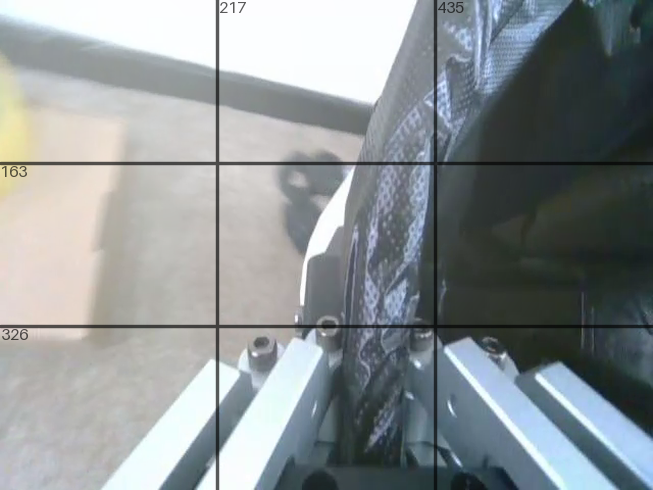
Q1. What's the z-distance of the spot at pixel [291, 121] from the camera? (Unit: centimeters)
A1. 50.8

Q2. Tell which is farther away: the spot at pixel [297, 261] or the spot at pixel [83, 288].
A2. spot at pixel [297, 261]

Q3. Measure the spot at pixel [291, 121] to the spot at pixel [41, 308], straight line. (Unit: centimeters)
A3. 35.0

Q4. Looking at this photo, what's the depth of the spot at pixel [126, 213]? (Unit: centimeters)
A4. 39.5

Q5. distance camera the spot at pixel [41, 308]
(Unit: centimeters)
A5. 29.7

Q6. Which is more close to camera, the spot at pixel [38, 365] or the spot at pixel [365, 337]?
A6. spot at pixel [365, 337]

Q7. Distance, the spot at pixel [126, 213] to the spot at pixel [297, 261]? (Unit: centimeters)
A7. 21.5

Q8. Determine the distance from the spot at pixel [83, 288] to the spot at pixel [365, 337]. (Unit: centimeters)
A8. 33.1

